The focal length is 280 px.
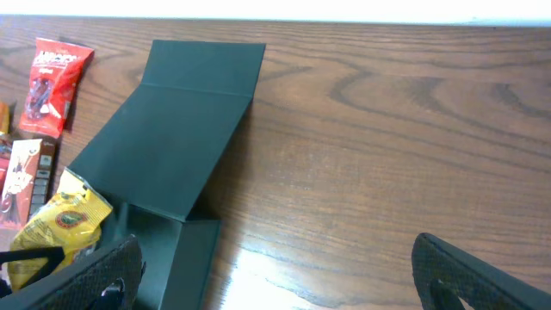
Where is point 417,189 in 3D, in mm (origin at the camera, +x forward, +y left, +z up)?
(295, -154, -38)

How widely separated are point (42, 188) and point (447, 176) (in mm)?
587

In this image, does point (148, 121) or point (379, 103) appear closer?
point (379, 103)

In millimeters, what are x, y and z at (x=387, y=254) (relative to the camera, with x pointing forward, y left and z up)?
(292, -121, -106)

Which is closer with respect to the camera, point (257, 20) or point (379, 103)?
point (379, 103)

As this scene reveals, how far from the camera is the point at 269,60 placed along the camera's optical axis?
0.381 m

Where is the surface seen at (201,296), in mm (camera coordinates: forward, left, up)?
(347, 89, -179)

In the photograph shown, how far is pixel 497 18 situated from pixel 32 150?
0.678 m

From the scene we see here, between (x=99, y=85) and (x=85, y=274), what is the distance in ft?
1.658

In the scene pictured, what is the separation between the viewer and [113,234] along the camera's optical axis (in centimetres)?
38.2

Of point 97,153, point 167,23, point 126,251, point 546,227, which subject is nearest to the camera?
point 126,251

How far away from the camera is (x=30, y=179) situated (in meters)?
0.447

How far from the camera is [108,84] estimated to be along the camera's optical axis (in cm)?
47.3

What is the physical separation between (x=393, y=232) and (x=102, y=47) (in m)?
0.552

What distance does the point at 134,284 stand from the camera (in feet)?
0.299

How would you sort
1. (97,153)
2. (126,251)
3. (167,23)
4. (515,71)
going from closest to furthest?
(126,251), (515,71), (97,153), (167,23)

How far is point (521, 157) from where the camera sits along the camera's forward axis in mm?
270

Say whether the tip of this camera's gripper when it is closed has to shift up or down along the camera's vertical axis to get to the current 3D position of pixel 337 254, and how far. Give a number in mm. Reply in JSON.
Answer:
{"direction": "down", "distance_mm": 77}

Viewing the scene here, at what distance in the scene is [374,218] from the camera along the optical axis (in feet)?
0.992

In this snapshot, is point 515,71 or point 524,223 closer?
point 524,223

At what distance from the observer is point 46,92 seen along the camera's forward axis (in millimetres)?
473

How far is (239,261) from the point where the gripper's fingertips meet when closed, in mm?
269

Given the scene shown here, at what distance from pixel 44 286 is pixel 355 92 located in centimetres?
32.8

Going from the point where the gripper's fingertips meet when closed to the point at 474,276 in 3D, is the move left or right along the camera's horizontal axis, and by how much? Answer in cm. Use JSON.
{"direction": "right", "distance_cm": 4.9}

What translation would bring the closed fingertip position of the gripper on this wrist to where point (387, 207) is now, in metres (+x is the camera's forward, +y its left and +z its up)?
(0.206, -0.124, -0.023)

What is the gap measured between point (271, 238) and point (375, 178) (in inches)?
5.49

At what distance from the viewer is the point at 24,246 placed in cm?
29.1
